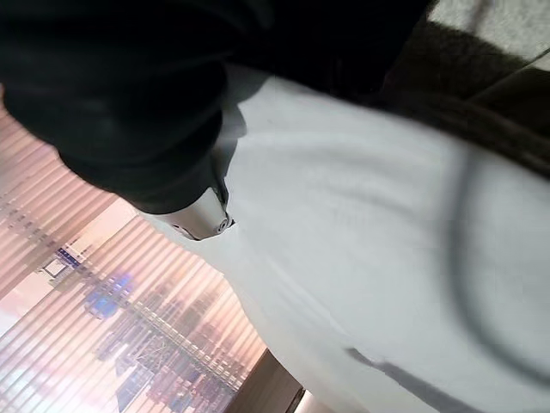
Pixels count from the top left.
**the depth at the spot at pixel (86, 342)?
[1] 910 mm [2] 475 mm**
[1]

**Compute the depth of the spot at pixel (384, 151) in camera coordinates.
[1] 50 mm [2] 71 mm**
[1]

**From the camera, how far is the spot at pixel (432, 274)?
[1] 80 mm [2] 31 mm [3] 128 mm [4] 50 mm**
[1]

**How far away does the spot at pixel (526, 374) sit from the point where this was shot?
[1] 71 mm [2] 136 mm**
[1]

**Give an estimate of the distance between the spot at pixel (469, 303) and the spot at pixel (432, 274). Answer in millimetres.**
18 mm

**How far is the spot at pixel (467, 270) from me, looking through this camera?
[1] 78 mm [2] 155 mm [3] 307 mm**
[1]

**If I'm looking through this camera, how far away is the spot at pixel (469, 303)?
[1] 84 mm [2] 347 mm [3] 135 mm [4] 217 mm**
[1]

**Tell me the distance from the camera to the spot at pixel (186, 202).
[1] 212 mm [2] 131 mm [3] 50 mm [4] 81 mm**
[4]

